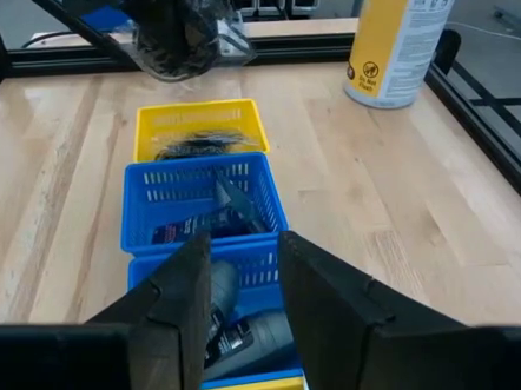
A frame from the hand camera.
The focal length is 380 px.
- How long is a straight line from the fingertips to the blue bin at (169, 192)? Use m.
- about 0.332 m
